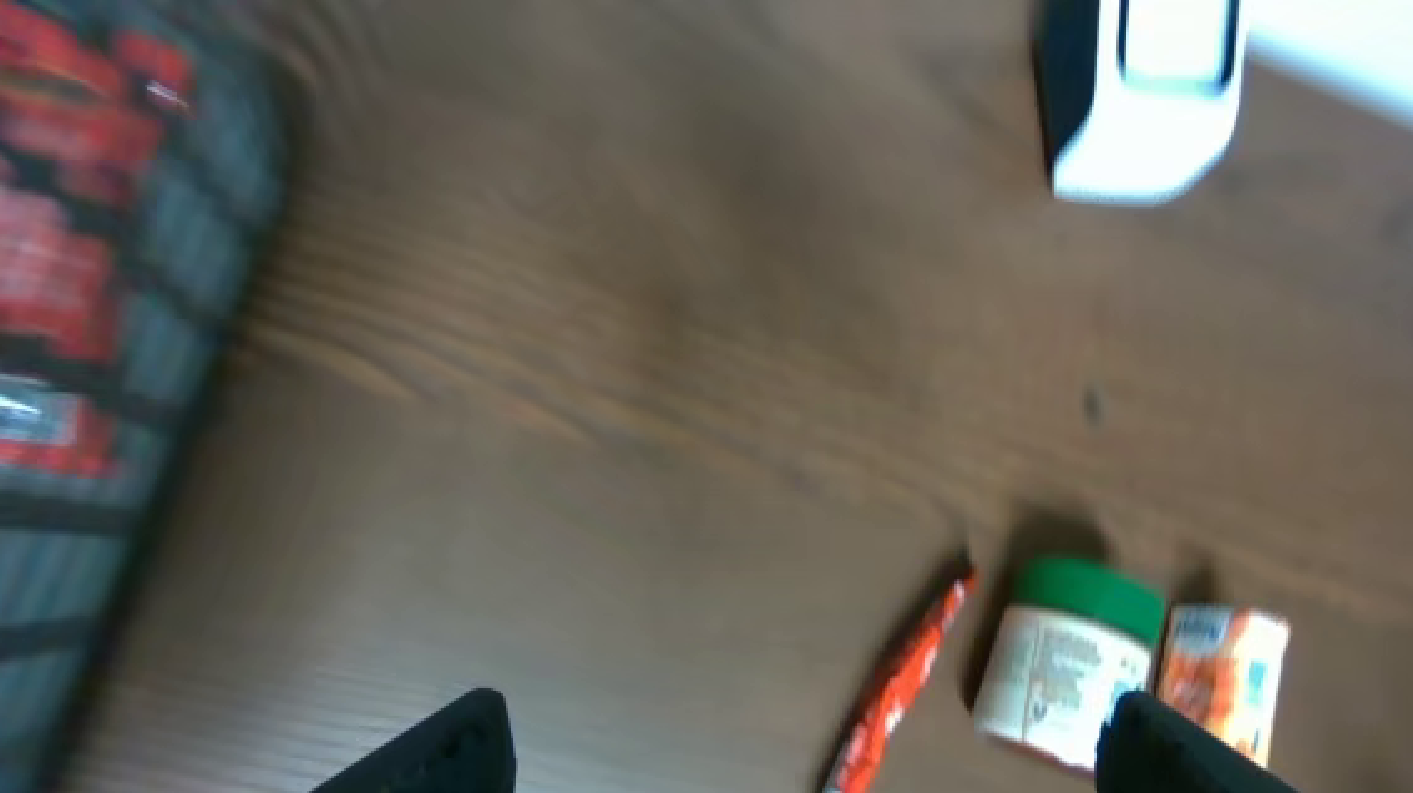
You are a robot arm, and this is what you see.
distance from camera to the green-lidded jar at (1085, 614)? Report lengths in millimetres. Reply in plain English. The distance between the lens and the green-lidded jar at (1085, 614) is 343 millimetres.
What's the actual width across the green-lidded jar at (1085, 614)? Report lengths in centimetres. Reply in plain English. For the green-lidded jar at (1085, 614), the width is 6.3 centimetres.
